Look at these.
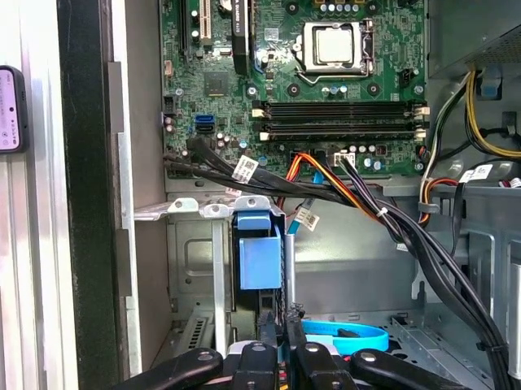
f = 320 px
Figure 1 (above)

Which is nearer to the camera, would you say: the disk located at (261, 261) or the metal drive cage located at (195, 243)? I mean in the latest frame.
disk
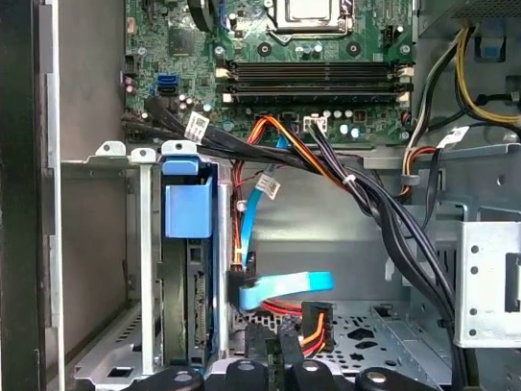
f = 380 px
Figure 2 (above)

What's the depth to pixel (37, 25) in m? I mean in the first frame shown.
0.301
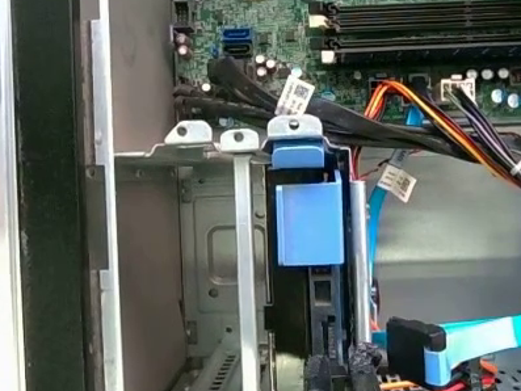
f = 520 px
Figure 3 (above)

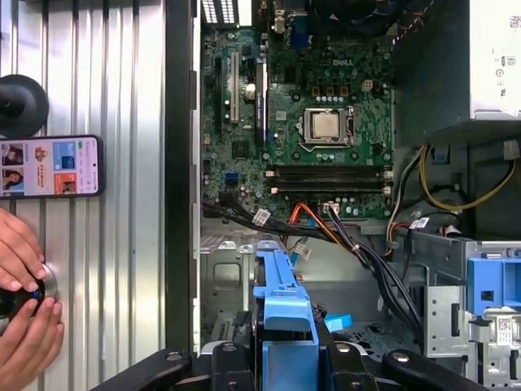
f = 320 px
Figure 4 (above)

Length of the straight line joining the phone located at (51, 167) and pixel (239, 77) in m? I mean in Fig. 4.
0.267
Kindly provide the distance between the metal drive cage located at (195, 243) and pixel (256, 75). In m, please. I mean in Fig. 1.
0.169
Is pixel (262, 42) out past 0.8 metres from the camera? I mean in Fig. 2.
no
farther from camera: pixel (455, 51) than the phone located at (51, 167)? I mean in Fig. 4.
no
